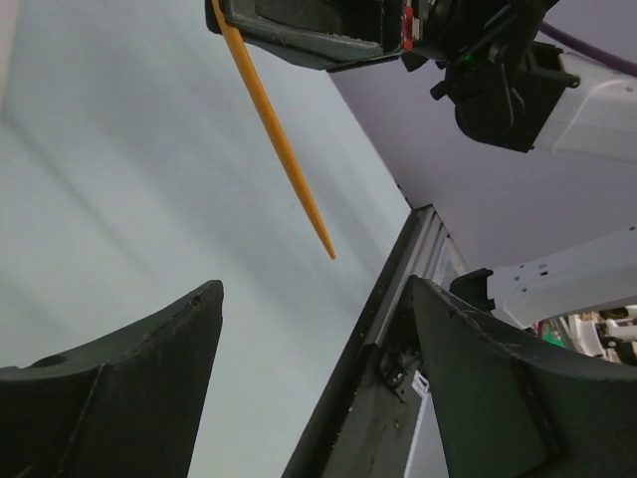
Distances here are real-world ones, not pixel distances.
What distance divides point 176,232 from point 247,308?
3.81 inches

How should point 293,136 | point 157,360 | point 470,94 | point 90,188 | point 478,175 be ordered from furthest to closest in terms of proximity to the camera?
point 478,175, point 293,136, point 90,188, point 470,94, point 157,360

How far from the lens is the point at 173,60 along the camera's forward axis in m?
0.401

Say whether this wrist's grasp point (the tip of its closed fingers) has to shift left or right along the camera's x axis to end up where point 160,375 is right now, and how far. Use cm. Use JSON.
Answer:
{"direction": "left", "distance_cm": 3.6}

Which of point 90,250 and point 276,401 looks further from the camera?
point 276,401

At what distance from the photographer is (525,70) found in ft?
0.838

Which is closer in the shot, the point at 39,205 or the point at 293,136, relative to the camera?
the point at 39,205

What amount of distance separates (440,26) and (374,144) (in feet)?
1.681

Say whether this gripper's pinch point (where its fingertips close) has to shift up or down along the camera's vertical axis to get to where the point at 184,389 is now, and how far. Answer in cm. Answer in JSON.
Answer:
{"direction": "down", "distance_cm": 2.3}

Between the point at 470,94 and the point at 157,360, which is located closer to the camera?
the point at 157,360

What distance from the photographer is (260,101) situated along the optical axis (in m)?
0.167

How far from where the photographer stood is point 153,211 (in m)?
0.332

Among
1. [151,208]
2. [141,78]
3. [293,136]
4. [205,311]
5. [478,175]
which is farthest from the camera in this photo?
[478,175]

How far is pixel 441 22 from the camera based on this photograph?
0.240 metres

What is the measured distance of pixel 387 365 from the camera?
19.52 inches

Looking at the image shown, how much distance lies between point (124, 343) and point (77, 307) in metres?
0.220

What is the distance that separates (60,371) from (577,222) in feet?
2.673

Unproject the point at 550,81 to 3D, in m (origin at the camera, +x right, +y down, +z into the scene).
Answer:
(0.152, -0.107, 0.256)

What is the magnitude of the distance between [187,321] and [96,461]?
4.3cm

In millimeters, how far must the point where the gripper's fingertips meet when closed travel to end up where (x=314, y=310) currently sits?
300

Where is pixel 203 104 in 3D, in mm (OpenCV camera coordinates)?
(-126, -147, 413)

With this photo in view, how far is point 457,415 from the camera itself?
0.338 ft

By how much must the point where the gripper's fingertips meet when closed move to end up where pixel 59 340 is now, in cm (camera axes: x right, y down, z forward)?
(-17.1, 4.7, 10.4)

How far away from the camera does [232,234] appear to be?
388 mm

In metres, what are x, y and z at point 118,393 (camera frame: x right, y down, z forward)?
(-0.038, 0.029, 0.073)

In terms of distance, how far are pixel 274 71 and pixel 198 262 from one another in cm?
31.1

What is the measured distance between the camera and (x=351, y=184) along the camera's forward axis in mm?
588
